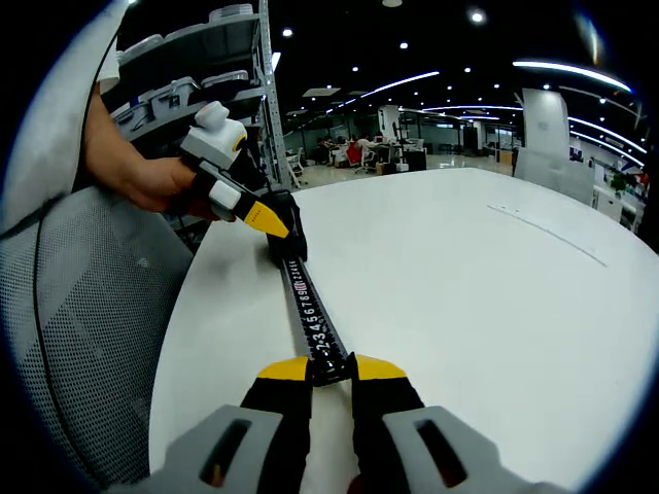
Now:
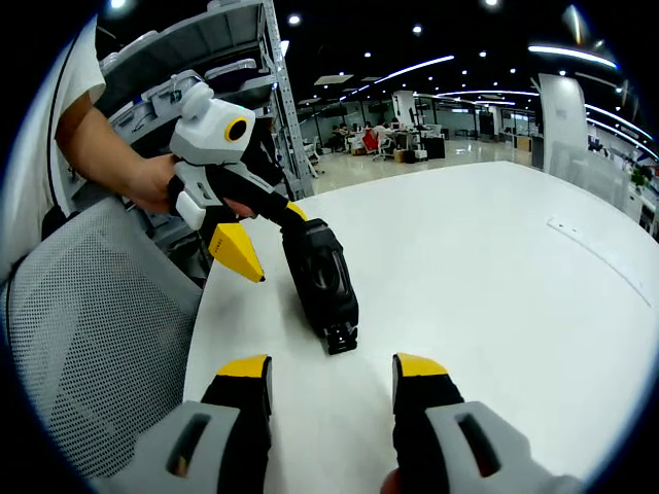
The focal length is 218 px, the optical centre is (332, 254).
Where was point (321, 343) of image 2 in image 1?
[280, 272]
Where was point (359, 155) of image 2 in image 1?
[342, 168]
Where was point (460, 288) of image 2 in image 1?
[391, 241]
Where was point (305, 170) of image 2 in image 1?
[286, 176]
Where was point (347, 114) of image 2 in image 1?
[333, 127]
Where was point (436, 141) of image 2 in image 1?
[417, 155]
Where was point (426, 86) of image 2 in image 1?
[412, 101]
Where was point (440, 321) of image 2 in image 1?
[369, 258]
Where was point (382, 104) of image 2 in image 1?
[367, 118]
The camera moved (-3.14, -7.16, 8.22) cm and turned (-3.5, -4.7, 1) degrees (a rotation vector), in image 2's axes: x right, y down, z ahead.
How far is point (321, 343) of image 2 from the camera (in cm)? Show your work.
Same point in image 1: (280, 272)
Lens distortion: small
Corrected for the turn = (280, 272) rotated by (3.5, 4.7, -1) degrees = (299, 259)
Disparity in y = 259 - 343 = -84 px
Pixels from centre = 259 - 254 = 5 px
Depth = (focal length * move down - pixels from centre * move ahead) / disparity = (218 * (-7.16) - 5 * 8.22) / (-84) = (-1560.88 - 41.1) / (-84) = -1601.98 / (-84) = 19.1 cm
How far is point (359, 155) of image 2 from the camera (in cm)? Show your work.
Same point in image 1: (342, 168)
Lens distortion: too large to triangulate
Depth by eye ~ 492.9 cm
